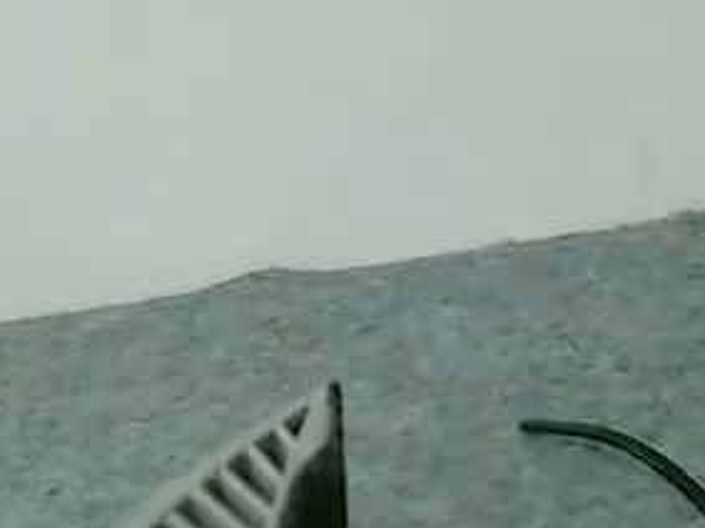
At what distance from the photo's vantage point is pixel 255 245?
495 millimetres

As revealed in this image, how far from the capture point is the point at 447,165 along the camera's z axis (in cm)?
47.3

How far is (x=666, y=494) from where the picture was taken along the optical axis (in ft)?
1.10

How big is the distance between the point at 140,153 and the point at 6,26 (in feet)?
0.23

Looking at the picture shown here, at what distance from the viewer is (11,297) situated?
512mm

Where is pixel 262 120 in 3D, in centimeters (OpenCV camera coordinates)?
(-3.7, -5.9, 46.8)

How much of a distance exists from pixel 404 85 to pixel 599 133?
0.08 m

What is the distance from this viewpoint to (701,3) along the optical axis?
0.43 m

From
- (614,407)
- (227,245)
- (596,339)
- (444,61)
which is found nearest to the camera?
(614,407)

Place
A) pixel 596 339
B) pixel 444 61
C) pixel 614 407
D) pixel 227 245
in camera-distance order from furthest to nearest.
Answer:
1. pixel 227 245
2. pixel 444 61
3. pixel 596 339
4. pixel 614 407

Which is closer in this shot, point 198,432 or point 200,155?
point 198,432

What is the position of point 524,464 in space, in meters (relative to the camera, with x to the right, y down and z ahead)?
(0.055, 0.064, 0.359)

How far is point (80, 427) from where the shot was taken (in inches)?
16.59

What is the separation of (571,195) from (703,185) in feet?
0.19

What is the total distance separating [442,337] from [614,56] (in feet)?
0.44

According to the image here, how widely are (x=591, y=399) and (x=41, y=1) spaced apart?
260 mm

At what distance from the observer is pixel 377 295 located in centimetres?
47.0

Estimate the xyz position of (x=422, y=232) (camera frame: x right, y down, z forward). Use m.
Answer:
(0.030, -0.014, 0.489)

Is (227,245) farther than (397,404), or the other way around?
(227,245)

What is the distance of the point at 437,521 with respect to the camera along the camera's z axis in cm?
34.3

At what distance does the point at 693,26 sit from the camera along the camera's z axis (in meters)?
0.44

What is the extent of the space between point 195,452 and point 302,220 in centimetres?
12.9
